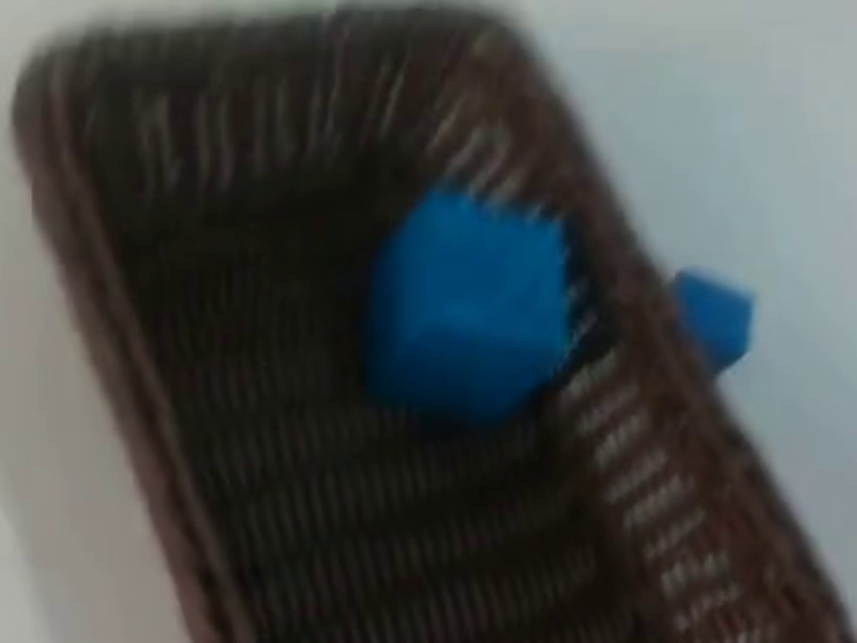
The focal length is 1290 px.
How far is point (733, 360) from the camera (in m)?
0.483
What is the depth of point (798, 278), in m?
0.544
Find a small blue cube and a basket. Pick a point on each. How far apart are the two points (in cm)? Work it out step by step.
Small blue cube: at (466, 322), depth ~ 39.2 cm
Basket: at (570, 614), depth ~ 42.5 cm
Offset in the image plane ~ 10.1 cm
Depth offset = 42.5 - 39.2 = 3.3 cm
Straight-line distance = sqrt(offset in the image plane**2 + depth offset**2) = sqrt(10.1**2 + 3.3**2) = 10.6 cm
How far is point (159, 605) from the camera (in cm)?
39.6
